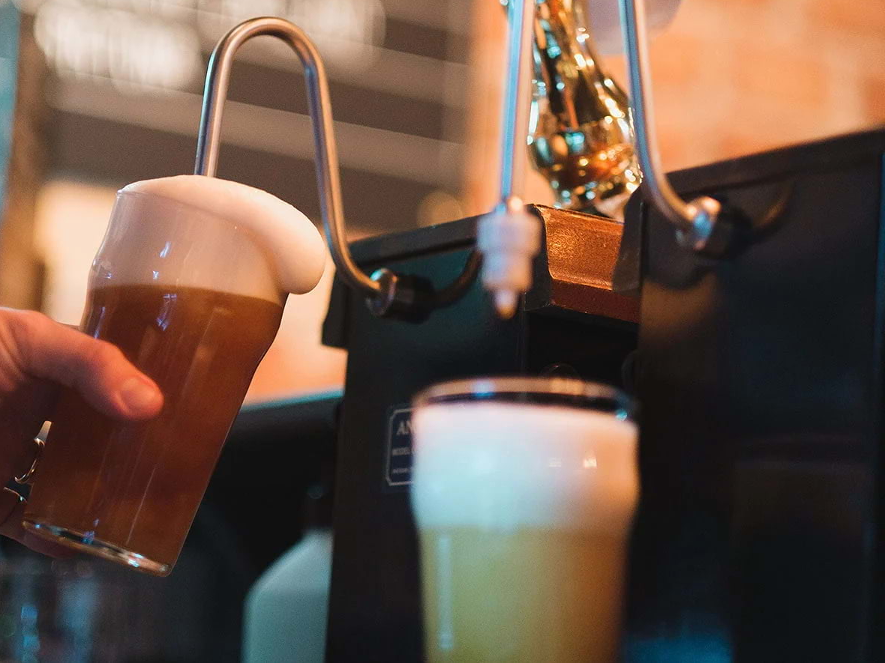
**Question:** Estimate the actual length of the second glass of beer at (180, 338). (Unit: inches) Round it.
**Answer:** 5

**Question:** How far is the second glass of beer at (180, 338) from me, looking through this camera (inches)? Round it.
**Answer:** 29

